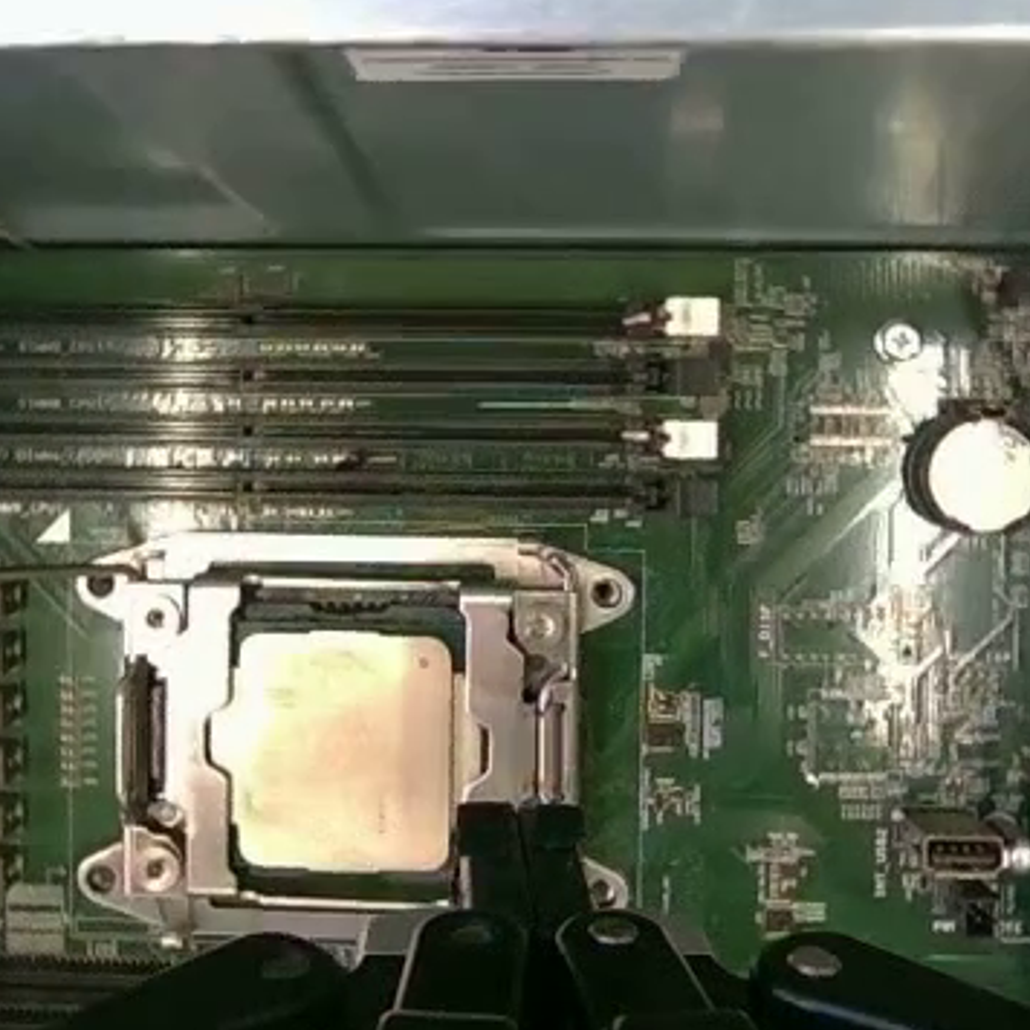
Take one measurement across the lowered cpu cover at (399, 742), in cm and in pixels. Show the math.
True span ≈ 8.3 cm
Opposite edges: (116, 736), (576, 747)
Apparent span = √((576 - 116)² + (747 - 736)²) = 460 px
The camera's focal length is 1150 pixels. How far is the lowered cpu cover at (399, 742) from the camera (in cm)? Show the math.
Distance from the camera = focal length × true span / apparent span = 1150 × 8.3 / 460 = 20.8 cm
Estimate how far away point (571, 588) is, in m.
0.21
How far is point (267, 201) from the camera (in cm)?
17.2
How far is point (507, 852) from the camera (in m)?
0.14
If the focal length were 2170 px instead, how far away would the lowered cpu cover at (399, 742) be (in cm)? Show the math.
Distance from the camera = focal length × true span / apparent span = 2170 × 8.3 / 460 = 39.2 cm
